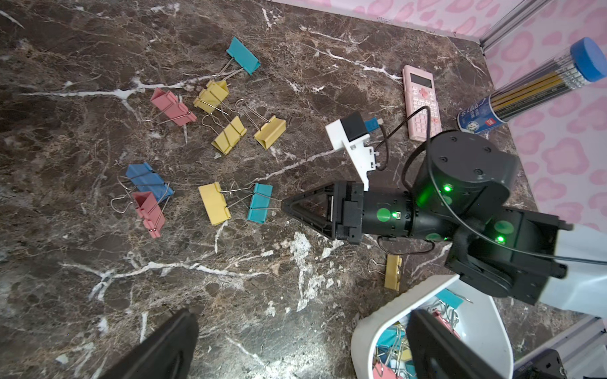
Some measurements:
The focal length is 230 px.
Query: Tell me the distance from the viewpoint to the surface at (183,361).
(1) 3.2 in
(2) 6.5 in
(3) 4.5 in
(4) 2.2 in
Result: 1
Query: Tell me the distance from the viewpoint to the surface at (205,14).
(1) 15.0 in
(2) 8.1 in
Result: 1
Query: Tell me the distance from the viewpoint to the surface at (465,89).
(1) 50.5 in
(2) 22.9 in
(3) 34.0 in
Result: 2
